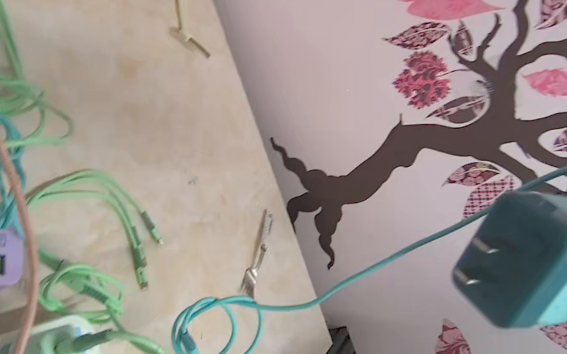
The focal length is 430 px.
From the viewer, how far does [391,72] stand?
77.7 cm

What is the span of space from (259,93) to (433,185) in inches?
13.66

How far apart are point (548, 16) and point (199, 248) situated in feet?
1.926

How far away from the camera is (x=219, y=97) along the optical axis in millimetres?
690

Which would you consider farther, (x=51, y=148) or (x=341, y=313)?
(x=341, y=313)

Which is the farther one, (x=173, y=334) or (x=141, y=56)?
(x=141, y=56)

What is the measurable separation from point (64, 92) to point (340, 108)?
0.526 meters

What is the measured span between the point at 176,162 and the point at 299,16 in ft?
1.425

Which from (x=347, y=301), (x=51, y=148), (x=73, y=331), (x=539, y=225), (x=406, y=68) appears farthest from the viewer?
(x=347, y=301)

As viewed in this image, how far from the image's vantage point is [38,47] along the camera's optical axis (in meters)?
0.373

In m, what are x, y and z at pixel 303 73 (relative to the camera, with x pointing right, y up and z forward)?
(0.030, 0.184, 0.831)

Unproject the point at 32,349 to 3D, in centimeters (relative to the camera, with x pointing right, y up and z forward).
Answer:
(-14.0, -9.1, 21.8)

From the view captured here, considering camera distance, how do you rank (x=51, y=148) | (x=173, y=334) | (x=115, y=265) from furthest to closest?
(x=173, y=334), (x=115, y=265), (x=51, y=148)

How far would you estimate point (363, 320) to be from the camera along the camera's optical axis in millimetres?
821

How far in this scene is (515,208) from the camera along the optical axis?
165 mm

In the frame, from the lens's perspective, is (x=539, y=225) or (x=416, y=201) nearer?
(x=539, y=225)

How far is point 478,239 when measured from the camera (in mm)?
174

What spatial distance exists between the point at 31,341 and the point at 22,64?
24.2 centimetres

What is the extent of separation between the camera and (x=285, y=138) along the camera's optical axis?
2.788 ft

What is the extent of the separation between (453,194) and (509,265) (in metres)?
0.620

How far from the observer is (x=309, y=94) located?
82.8 centimetres

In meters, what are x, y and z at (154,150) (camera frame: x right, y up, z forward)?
(-0.153, 0.030, 0.487)

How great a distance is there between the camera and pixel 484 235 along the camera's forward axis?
0.564 ft
